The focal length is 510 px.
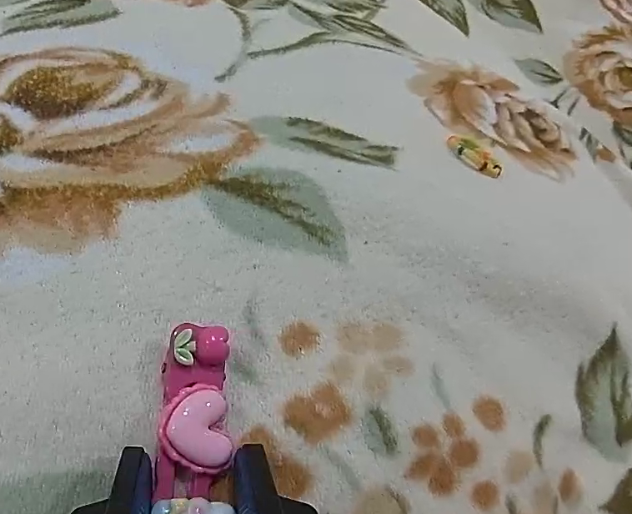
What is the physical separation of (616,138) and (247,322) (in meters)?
0.478

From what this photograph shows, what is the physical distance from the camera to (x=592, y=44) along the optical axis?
1.529ft

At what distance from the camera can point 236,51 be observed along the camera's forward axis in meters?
0.242

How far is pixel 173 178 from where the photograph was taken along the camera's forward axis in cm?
16.8

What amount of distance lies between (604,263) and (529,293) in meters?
0.092

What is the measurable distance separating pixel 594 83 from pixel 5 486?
1.893ft

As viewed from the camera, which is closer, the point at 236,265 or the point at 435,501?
the point at 435,501

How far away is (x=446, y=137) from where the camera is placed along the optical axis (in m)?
0.265

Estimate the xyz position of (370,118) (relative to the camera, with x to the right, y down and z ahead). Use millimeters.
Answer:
(29, -67, 246)

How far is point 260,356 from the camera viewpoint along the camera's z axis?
5.58 inches

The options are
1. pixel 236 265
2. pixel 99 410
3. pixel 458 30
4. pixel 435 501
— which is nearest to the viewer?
pixel 99 410

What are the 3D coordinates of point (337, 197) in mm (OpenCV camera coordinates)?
(8, -22, 191)

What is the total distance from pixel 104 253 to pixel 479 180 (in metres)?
0.185

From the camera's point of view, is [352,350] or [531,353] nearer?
[352,350]

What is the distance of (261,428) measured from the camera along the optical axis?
5.11 inches

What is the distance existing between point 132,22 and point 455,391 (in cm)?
22.0

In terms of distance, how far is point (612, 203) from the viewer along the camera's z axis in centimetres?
33.5

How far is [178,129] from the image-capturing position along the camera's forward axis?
18.3 cm

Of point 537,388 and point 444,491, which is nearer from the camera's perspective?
point 444,491

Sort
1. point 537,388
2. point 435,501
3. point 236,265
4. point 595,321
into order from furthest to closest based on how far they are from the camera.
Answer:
1. point 595,321
2. point 537,388
3. point 236,265
4. point 435,501

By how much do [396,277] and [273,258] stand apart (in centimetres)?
4.6

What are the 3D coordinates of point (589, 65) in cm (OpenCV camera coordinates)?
(29.9, -20.7, 46.5)

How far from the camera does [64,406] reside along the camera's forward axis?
0.112m
